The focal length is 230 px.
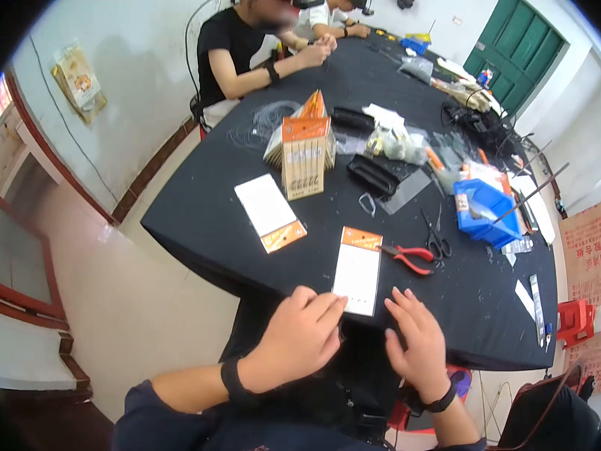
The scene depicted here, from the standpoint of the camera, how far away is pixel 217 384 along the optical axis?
22.4 centimetres

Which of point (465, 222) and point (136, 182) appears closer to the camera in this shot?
point (465, 222)

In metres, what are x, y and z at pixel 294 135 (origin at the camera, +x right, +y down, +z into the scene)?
(-0.010, -0.136, 0.329)

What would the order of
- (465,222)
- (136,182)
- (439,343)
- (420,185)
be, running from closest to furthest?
(439,343) < (465,222) < (420,185) < (136,182)

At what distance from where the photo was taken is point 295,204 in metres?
0.411

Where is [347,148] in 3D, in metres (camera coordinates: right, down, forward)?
(0.103, -0.171, 0.486)

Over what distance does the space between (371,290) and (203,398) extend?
0.985ft

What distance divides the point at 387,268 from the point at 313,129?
25.7 centimetres

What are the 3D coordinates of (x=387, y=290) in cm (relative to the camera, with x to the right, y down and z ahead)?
(14.4, 10.6, 35.2)

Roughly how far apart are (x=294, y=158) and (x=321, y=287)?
208mm

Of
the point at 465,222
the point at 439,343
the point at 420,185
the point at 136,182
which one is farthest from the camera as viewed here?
the point at 136,182

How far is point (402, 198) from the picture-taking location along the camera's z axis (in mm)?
440

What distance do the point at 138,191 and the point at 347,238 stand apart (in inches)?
48.03

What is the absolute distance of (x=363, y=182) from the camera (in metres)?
0.443

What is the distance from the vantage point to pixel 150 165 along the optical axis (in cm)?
110.1

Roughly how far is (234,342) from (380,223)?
413mm

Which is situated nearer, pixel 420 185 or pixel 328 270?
pixel 328 270

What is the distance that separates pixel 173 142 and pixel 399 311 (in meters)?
1.444

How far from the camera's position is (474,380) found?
2.825 feet

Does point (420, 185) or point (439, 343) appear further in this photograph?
point (420, 185)

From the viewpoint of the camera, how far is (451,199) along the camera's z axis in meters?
0.464

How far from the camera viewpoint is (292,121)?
31.9cm

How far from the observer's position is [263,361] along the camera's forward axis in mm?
234
